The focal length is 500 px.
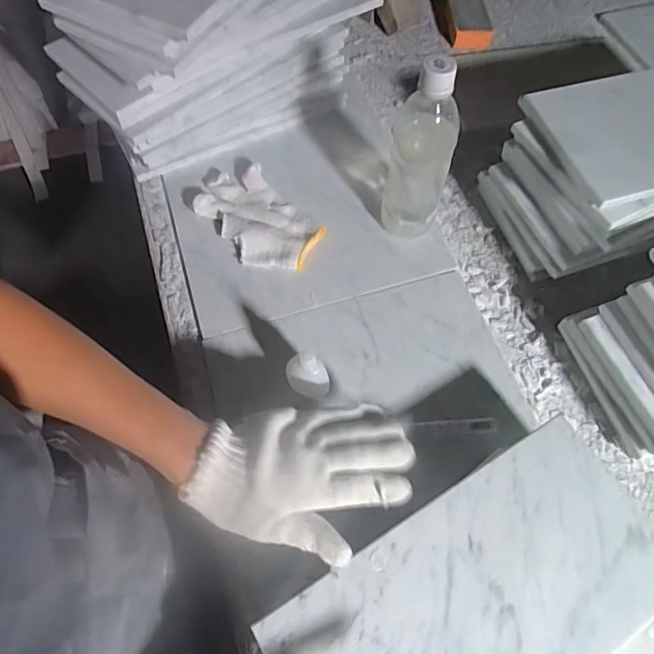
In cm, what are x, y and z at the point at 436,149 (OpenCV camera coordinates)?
(11.2, -18.1, 50.6)

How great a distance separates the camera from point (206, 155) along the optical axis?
26.14 inches

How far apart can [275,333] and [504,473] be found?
266mm

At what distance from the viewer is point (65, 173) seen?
1500mm

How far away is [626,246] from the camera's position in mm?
551

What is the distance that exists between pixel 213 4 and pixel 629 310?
0.49 meters

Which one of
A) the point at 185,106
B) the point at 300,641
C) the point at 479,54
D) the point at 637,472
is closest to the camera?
the point at 300,641

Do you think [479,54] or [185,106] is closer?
[185,106]

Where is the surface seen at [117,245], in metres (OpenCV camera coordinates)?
(-0.660, -0.258, 1.573)

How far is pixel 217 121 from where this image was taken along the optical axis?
0.62 m

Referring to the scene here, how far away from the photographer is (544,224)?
0.55 meters

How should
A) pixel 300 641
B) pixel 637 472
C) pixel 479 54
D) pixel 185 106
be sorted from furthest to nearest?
pixel 479 54 > pixel 185 106 > pixel 637 472 > pixel 300 641

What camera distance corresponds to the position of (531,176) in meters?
0.55

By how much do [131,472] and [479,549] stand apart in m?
0.30

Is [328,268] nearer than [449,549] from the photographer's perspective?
No

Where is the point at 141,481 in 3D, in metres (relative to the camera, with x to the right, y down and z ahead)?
(-0.167, 0.139, 0.451)

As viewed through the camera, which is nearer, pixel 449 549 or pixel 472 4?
pixel 449 549

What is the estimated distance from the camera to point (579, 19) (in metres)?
0.84

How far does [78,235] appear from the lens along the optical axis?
155.8 cm

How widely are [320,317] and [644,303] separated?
12.28 inches

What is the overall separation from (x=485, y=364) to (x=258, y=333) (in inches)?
9.70

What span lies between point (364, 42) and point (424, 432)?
64.5 cm

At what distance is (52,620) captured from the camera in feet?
0.72
